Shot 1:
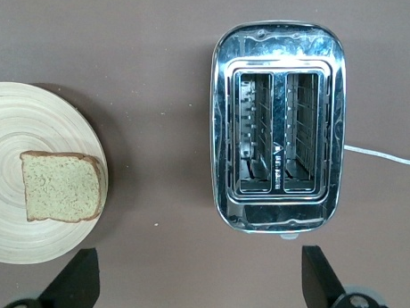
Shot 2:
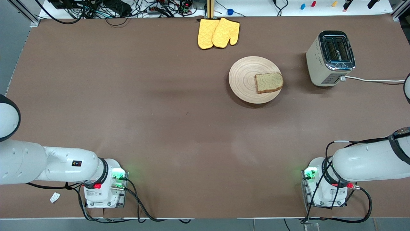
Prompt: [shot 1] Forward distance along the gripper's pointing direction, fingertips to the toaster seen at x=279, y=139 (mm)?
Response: 238

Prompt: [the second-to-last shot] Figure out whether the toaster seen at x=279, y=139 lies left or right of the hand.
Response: right

